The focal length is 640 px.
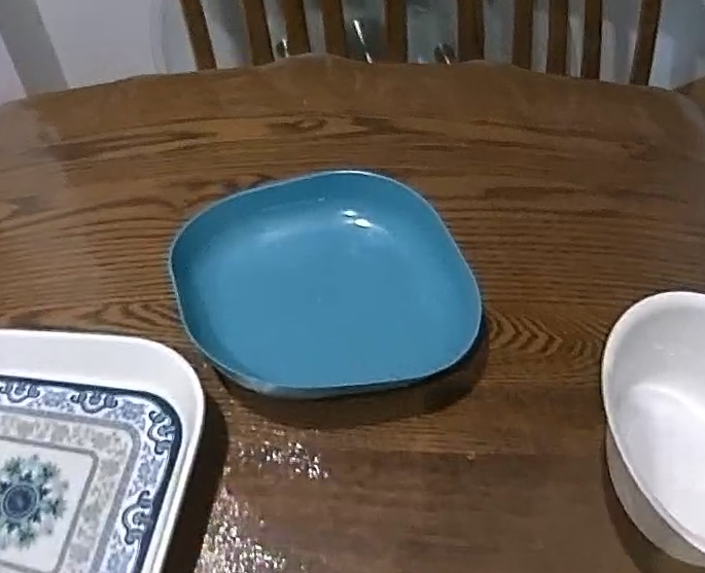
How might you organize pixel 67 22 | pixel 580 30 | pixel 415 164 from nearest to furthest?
pixel 415 164 < pixel 580 30 < pixel 67 22

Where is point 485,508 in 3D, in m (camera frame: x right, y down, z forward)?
(0.053, 0.080, 0.228)

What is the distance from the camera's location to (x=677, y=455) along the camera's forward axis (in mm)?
242

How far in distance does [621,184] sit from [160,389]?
0.988ft

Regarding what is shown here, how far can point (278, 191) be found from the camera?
1.046ft

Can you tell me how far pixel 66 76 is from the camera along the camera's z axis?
4.222 feet

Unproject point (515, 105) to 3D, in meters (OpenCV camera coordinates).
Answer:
(0.120, -0.131, 0.431)

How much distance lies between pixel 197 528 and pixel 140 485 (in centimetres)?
2.9

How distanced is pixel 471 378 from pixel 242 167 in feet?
0.623

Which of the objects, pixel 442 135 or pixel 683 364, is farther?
pixel 442 135

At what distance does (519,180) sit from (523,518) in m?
0.209

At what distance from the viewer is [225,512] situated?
22.3 cm

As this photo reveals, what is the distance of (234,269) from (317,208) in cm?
5.4

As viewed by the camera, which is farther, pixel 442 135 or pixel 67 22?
pixel 67 22

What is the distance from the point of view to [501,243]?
33.0 centimetres

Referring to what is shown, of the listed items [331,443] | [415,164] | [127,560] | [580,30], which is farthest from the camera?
[580,30]

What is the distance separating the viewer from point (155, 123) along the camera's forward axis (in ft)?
1.367

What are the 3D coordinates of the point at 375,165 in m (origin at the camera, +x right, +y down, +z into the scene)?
(0.016, -0.072, 0.374)

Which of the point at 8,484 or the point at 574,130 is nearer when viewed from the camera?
the point at 8,484

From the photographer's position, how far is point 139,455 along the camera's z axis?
0.233 m

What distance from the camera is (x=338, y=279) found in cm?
30.3

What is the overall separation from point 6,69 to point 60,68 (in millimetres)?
193

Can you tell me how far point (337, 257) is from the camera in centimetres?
31.1
